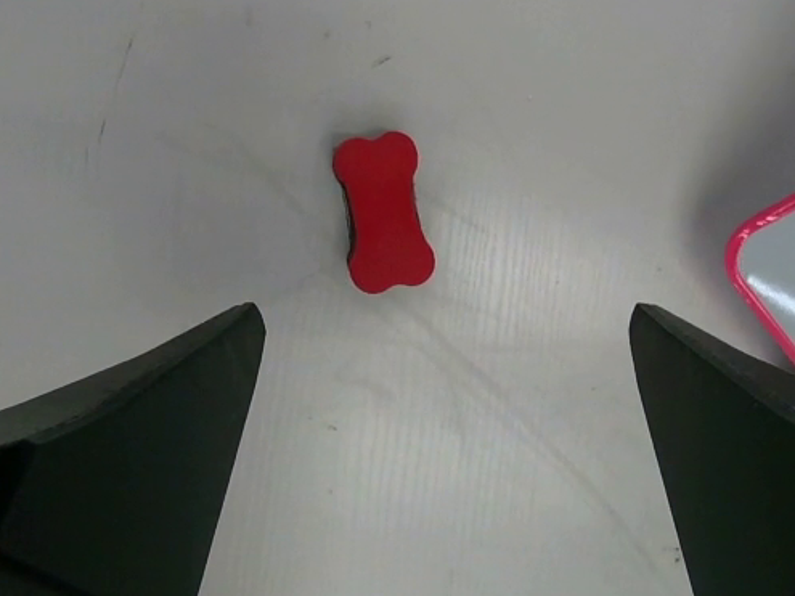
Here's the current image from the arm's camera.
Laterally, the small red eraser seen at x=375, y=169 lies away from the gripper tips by 3 cm to the left.
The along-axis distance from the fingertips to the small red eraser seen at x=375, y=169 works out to 13 cm.
